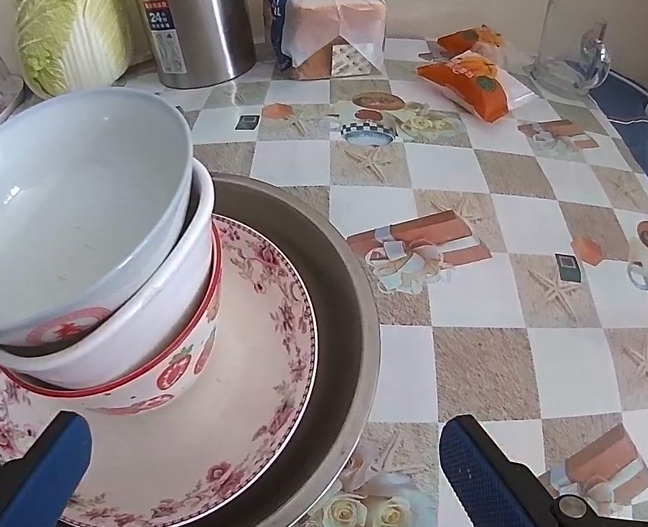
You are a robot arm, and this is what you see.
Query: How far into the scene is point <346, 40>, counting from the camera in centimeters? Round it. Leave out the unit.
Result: 40
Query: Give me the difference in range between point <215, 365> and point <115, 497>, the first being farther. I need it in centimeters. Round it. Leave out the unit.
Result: 6
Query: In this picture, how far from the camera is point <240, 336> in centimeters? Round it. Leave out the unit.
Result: 22
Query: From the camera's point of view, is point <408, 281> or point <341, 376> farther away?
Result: point <408, 281>
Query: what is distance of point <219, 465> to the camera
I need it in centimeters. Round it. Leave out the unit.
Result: 17
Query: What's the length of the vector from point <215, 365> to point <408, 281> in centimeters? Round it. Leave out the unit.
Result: 14
